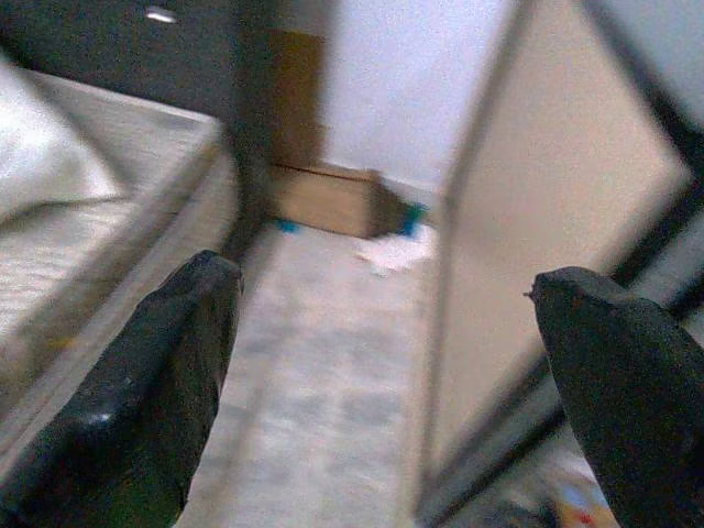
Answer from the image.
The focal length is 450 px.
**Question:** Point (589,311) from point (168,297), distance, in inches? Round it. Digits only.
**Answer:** 3

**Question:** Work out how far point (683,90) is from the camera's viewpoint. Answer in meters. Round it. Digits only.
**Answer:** 0.26

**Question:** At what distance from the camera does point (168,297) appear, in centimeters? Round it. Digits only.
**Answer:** 7

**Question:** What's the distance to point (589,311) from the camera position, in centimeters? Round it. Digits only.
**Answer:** 8

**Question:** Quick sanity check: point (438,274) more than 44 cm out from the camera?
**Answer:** Yes

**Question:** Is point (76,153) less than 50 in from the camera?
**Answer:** Yes

